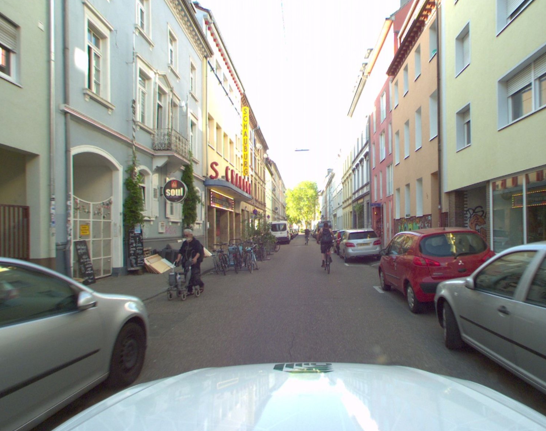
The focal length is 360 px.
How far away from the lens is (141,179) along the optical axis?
12.9 meters

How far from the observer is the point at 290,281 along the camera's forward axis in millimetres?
10162

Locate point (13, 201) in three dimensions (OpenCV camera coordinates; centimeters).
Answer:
(-613, -30, 896)

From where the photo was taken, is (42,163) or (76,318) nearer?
(76,318)

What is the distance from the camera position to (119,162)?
12222mm

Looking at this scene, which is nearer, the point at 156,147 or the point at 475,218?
the point at 475,218

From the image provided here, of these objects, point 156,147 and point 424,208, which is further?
point 424,208

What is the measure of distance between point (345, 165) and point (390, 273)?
42.9m

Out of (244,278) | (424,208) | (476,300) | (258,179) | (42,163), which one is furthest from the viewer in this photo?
(258,179)

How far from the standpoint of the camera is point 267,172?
60010 millimetres

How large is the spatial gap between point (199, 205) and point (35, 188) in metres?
12.6

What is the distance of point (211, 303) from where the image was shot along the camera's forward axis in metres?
7.63

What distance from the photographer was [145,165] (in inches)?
556

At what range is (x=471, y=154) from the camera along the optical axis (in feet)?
38.0

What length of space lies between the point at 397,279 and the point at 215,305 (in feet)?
12.6

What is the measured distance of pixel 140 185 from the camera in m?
14.1

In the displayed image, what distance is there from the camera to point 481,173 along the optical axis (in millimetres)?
10856

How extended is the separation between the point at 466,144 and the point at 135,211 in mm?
11965

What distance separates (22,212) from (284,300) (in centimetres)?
655

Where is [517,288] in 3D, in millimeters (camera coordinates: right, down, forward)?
(2212, 646, 3033)

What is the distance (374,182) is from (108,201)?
2172 cm

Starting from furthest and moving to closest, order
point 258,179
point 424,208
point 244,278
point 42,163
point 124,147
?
1. point 258,179
2. point 424,208
3. point 124,147
4. point 244,278
5. point 42,163

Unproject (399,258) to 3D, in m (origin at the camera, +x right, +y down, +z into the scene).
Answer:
(2.59, 0.86, 7.04)
